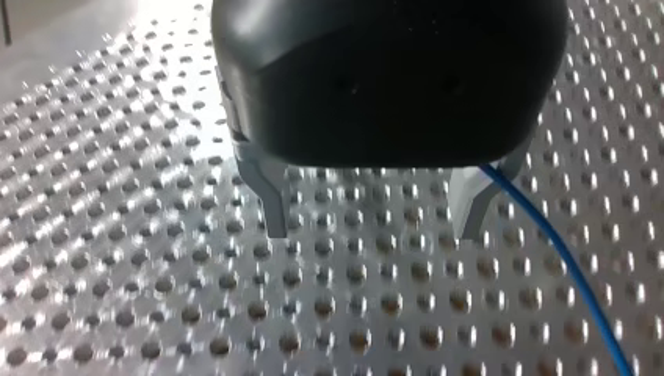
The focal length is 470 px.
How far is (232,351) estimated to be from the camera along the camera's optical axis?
195mm

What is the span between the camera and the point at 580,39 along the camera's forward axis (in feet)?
0.947

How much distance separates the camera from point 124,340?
201mm

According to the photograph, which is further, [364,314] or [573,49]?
[573,49]

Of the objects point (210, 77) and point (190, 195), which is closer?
point (190, 195)

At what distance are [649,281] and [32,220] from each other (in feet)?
0.947

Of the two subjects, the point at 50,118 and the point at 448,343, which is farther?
the point at 50,118

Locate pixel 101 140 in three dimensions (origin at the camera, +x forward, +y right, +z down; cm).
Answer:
(27.0, -13.4, -3.6)

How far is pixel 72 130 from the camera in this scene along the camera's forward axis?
0.278 m

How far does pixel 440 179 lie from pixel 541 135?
0.060 meters

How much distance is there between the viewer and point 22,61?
1.041 feet

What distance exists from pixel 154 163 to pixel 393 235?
0.135 metres

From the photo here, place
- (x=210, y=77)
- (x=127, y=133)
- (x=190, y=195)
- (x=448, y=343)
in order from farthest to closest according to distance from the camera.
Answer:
(x=210, y=77) > (x=127, y=133) > (x=190, y=195) > (x=448, y=343)

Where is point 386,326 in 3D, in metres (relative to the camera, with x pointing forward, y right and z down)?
(0.197, 0.020, 0.051)

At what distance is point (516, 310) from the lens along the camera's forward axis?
0.197m

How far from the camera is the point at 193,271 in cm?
21.8

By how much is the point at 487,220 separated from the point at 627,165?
78mm

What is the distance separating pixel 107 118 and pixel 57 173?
0.043 metres

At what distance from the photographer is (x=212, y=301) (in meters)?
0.209

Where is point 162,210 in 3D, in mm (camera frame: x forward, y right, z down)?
(239, -88, 4)

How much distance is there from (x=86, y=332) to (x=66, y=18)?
25.0 cm

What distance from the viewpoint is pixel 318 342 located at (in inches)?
7.68

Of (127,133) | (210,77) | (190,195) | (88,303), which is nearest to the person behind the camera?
(88,303)
